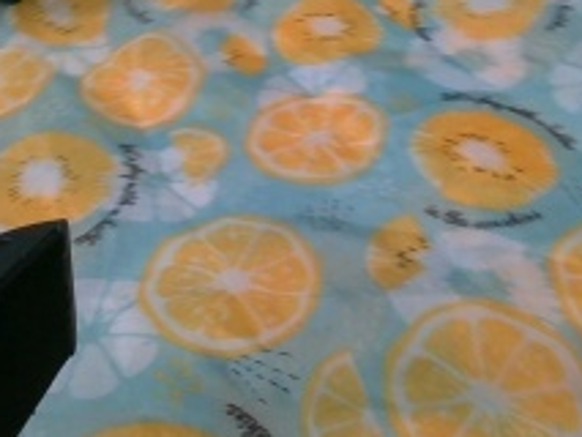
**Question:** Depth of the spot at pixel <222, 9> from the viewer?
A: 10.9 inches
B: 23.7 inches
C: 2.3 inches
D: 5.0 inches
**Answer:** A: 10.9 inches

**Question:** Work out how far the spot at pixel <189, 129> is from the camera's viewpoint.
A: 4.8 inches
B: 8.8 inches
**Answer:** B: 8.8 inches

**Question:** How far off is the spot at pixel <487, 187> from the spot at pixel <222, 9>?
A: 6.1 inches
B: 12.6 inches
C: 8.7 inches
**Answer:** A: 6.1 inches

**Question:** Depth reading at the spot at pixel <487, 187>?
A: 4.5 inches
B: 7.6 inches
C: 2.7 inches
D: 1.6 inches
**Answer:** B: 7.6 inches

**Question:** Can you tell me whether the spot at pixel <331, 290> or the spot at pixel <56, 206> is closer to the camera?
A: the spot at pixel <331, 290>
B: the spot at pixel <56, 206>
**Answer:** A: the spot at pixel <331, 290>

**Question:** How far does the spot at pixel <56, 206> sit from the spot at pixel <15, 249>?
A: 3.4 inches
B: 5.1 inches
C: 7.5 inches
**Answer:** B: 5.1 inches

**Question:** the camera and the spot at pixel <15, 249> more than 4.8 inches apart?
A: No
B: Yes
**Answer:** A: No

